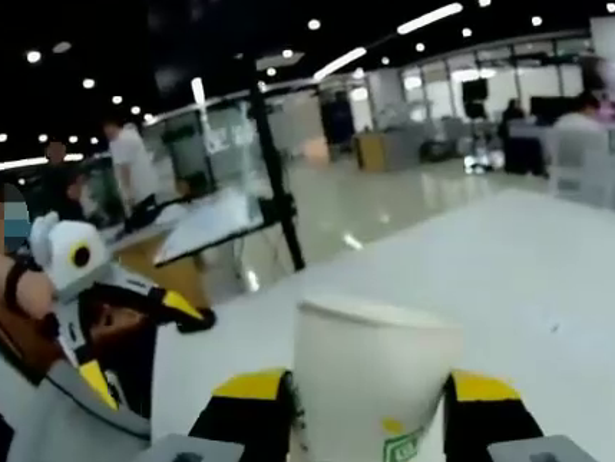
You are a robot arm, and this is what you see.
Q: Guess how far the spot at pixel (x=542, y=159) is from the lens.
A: 10.1 feet
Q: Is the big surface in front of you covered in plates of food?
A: No, there are no plates of food on it.
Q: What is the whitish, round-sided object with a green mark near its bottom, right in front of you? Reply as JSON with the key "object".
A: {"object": "cup"}
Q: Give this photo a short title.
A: Office view over a white table
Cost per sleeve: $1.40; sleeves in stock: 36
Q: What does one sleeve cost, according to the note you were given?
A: One sleeve costs $1.40.
